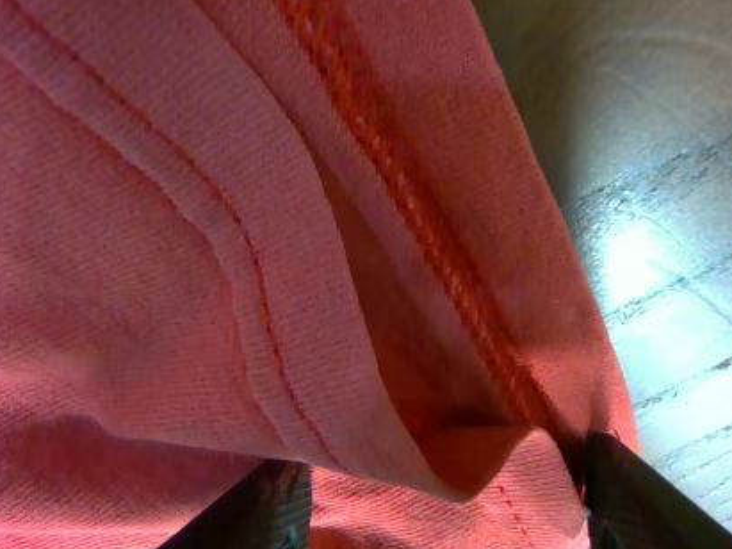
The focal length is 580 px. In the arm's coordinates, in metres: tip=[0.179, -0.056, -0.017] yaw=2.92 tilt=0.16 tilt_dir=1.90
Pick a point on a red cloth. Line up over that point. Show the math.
Red cloth: pixel (225, 257)
Going straight down, the gripper lands at: (438, 484)
Offset right in the picture ≈ -0.026 m
Offset up in the picture ≈ 0.045 m
Picture right, in the arm's axes = (cos(yaw), sin(yaw)) = (cos(2.92), sin(2.92)) = (-0.976, 0.220)
Picture up, in the arm's axes = (-sin(yaw), cos(yaw)) = (-0.220, -0.976)
Move = offset right * picture right + offset up * picture up = -0.026 * (-0.976, 0.220) + 0.045 * (-0.220, -0.976) = (0.015, -0.050) m
Target = tip + move = (0.179, -0.056) + (0.015, -0.050) = (0.194, -0.106) m
Distance to move = sqrt(0.015^2 + (-0.050)^2) = 0.052 m
Lined up to begin with (within 0.02 m)? 0.052 >= 0.02, so no
